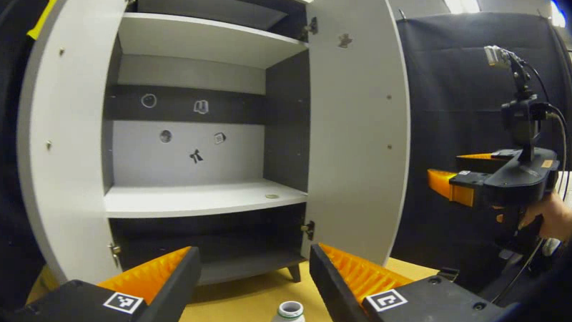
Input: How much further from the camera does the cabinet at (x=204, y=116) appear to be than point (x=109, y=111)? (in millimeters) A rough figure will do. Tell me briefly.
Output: The cabinet at (x=204, y=116) sits 237 mm further back.
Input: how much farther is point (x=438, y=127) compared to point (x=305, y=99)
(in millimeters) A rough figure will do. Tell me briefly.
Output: Just about 373 mm.
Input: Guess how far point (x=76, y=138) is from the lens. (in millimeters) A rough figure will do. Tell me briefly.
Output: Maybe 191 mm.
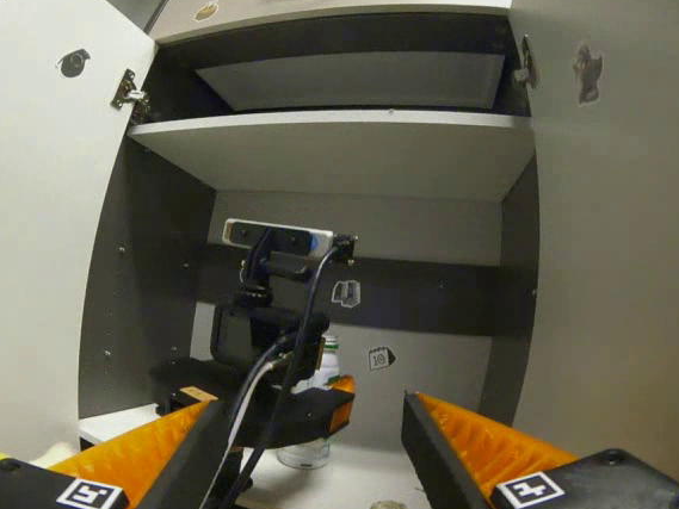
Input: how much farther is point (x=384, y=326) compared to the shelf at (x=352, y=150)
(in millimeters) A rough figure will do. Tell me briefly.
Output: Just about 107 mm.
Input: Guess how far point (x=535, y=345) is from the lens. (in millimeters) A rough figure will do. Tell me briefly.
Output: Maybe 291 mm.
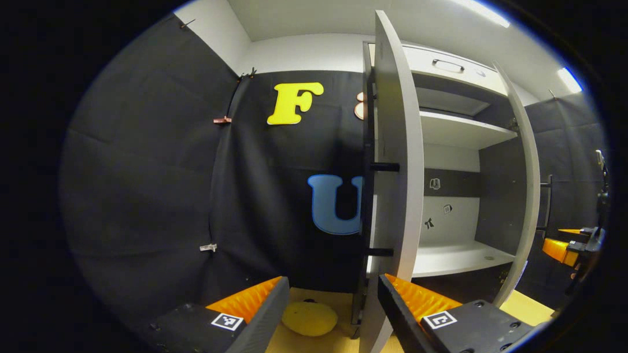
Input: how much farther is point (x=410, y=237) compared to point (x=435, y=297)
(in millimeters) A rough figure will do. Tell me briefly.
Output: Just about 61 mm.
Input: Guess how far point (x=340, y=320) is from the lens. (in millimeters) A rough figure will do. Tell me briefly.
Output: Maybe 524 mm.
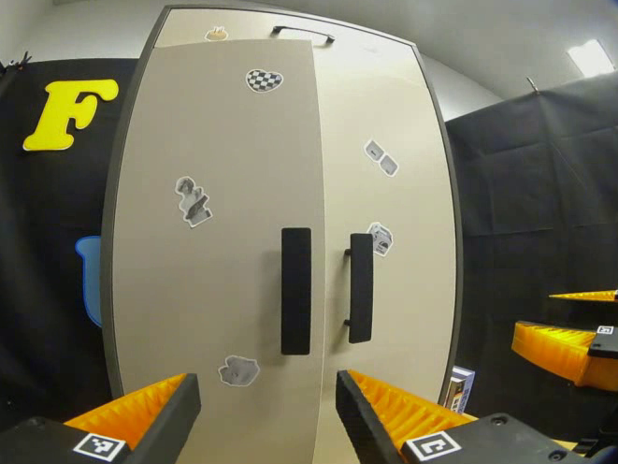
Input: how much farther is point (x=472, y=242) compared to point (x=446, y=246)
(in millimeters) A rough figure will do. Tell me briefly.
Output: Just about 847 mm.
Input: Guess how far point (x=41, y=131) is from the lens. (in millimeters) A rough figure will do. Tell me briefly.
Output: Maybe 584 mm.
